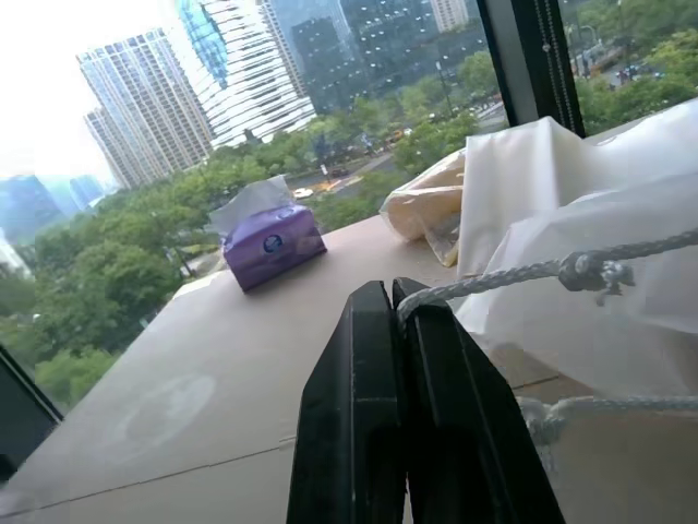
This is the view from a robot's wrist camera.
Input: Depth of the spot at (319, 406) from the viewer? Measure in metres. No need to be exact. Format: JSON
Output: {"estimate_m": 0.06}
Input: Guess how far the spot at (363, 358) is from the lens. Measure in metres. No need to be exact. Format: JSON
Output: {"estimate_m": 0.07}
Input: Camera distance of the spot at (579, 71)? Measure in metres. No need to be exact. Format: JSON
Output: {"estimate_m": 0.96}
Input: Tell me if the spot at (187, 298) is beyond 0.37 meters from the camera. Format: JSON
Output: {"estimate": true}
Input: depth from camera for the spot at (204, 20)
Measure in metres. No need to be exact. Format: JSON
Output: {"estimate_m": 0.96}
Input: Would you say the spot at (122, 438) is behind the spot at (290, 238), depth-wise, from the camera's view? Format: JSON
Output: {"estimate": false}
